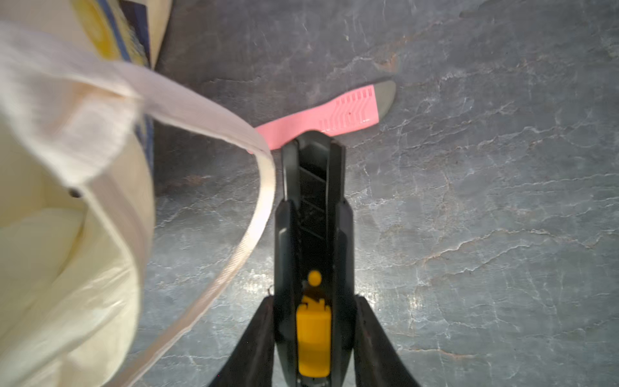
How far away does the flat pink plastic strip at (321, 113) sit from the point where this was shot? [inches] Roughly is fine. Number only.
9
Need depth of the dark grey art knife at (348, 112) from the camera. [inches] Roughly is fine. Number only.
8
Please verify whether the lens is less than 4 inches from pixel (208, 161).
no
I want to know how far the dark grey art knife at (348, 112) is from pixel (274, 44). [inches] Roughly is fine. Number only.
4
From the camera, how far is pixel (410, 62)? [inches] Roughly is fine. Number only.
8
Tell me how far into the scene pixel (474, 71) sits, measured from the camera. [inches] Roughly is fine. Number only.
8
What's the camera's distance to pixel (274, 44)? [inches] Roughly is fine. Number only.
9
